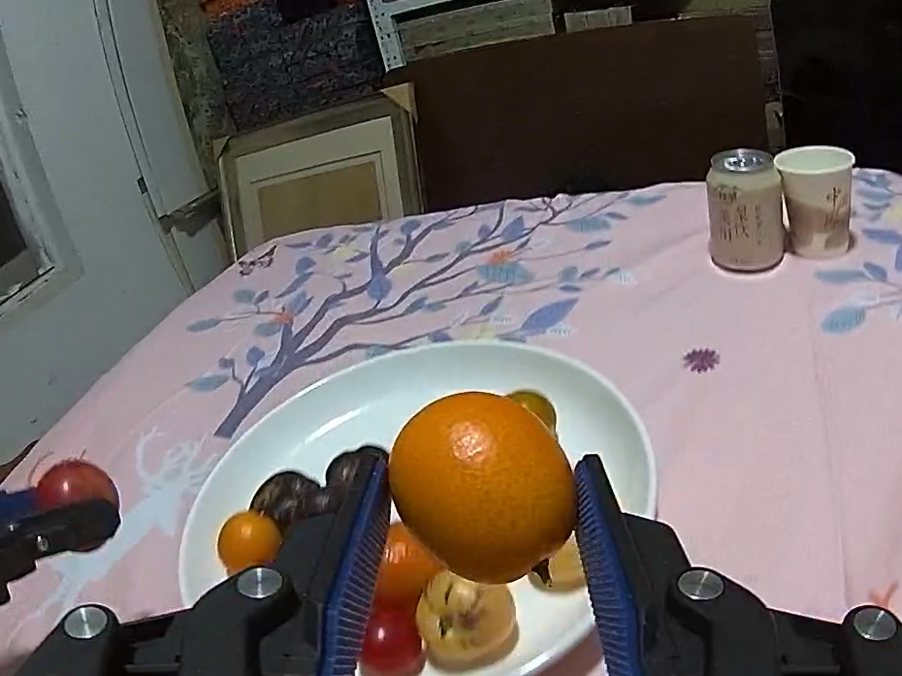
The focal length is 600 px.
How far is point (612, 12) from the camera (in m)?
1.224
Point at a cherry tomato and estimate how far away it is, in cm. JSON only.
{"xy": [390, 651], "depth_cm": 21.6}
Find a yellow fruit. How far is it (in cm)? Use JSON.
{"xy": [476, 471], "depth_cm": 10.7}
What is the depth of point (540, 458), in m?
0.109
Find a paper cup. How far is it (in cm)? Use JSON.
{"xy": [816, 174], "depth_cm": 41.1}
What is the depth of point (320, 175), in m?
1.494
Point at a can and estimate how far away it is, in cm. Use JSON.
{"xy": [740, 182], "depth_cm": 43.2}
